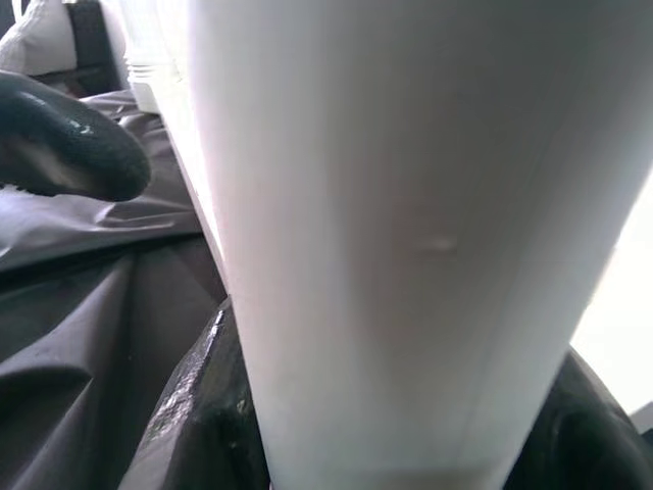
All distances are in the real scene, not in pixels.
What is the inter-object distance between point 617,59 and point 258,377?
0.193ft

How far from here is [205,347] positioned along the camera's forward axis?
6.5cm

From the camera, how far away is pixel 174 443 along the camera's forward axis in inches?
2.13

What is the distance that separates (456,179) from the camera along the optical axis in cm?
5.0

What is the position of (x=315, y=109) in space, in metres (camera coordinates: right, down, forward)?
(-0.002, -0.016, 0.049)

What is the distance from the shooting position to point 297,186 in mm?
54

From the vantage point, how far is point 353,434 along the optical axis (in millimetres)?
56

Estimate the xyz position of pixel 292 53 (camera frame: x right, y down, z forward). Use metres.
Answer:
(-0.004, -0.021, 0.047)

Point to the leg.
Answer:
(408, 235)

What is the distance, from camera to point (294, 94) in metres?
0.05

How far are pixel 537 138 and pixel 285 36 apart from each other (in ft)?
0.10

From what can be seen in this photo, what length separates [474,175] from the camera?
5.0 centimetres

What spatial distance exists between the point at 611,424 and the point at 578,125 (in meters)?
0.04

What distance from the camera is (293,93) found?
4.9 cm
